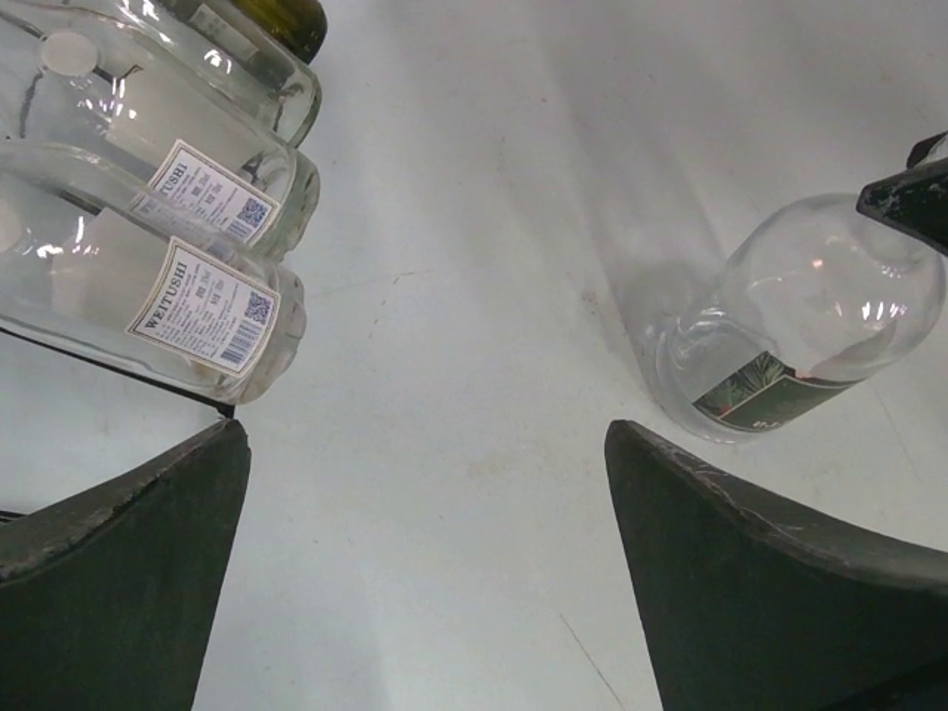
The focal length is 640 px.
Which sits nearest the claw tips: the round cap @ (71, 52) or the bottle @ (179, 310)?
the bottle
How far off is the dark label @ (765, 396) from the hand's fingertips?
264 millimeters
